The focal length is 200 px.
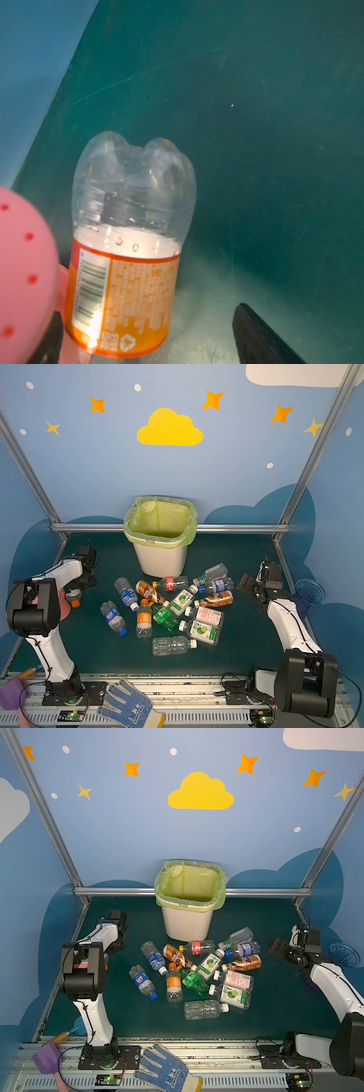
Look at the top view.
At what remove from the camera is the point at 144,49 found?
0.146 meters

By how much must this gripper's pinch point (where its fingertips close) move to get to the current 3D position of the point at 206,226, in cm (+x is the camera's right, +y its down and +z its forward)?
(3.2, -3.1, 4.1)

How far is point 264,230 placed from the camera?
123 millimetres

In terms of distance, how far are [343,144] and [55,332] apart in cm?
15.7

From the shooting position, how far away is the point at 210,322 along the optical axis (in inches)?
4.90

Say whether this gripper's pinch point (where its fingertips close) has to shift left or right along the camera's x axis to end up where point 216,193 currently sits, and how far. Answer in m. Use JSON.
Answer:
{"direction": "right", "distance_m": 0.037}

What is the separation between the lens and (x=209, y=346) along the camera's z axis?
12.4 cm

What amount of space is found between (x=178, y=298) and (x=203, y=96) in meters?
0.121

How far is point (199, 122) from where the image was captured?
5.30 inches

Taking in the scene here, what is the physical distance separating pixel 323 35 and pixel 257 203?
0.282ft

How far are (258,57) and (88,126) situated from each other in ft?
0.395

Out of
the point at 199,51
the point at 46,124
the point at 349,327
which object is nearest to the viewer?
the point at 349,327

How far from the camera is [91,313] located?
78mm

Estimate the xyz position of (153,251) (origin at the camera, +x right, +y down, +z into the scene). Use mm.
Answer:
(-13, 29, 86)

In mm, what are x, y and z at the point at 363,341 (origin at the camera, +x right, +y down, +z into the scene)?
(86, 73, 112)

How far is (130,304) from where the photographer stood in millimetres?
81

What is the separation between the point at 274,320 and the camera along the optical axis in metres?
0.119

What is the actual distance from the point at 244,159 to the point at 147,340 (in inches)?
3.99

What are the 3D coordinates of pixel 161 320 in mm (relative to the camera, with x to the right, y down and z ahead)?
(-10, 60, 91)

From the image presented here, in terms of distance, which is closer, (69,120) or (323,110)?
(323,110)

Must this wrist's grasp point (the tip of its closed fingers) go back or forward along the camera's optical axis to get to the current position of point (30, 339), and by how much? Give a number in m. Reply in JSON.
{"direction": "back", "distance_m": 0.028}

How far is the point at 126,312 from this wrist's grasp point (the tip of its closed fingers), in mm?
12

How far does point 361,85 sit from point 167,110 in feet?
0.320

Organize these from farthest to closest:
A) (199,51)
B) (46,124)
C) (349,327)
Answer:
1. (46,124)
2. (199,51)
3. (349,327)

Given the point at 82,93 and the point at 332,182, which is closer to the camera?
the point at 332,182

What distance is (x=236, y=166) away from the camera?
5.06 inches

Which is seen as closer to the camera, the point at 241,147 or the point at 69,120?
the point at 241,147
